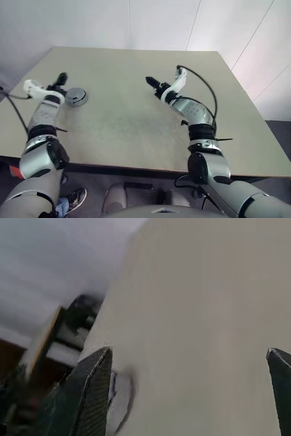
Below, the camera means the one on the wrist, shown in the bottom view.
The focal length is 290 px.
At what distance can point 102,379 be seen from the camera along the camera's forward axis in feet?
0.31

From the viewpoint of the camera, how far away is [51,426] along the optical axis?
0.07m

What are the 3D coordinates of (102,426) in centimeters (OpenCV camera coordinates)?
(-1.3, 2.9, 8.8)

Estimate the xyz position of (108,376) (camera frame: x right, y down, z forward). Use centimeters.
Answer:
(-1.3, 1.7, 10.0)

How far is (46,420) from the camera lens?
7.1 centimetres

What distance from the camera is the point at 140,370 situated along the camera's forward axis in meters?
0.41

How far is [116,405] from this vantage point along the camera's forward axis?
15.38 inches

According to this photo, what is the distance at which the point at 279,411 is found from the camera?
9.3 centimetres

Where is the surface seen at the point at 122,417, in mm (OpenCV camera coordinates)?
(-29, 116, 383)

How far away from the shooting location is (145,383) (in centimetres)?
38.1

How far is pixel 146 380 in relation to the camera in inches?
15.09

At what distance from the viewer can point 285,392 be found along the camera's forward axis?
88 mm

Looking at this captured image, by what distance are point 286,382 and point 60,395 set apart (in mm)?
66
